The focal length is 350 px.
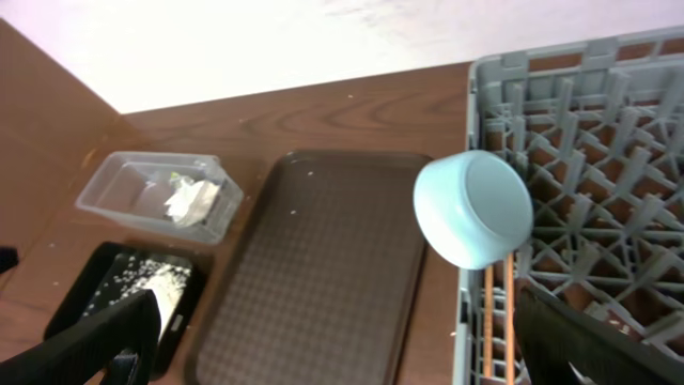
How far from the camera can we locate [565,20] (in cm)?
51.6

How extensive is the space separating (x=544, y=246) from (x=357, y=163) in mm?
298

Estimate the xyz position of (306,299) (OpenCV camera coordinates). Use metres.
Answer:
(-0.046, 0.153, 0.485)

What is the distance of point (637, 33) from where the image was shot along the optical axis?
39.5 cm

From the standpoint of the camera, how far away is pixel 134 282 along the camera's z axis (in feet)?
2.06

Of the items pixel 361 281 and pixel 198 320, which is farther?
pixel 198 320

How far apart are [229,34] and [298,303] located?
0.53 m

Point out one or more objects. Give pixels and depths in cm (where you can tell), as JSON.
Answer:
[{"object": "chopsticks", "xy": [509, 316]}, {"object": "rack", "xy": [599, 127], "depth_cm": 44.1}, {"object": "bowl", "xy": [473, 206], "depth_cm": 29.8}]

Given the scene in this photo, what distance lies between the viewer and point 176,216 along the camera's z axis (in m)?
0.63

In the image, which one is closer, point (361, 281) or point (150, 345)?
point (150, 345)

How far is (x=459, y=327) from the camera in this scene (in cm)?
30.8

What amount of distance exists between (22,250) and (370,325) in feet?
2.91

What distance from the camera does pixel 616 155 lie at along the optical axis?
16.33 inches

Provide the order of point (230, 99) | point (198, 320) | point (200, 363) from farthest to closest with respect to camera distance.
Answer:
point (230, 99) → point (198, 320) → point (200, 363)

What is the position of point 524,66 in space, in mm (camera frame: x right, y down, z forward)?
(246, -165, 457)

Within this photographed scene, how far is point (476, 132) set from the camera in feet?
1.39

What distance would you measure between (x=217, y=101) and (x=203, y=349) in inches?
22.99

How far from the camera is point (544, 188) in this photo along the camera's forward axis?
0.44 meters
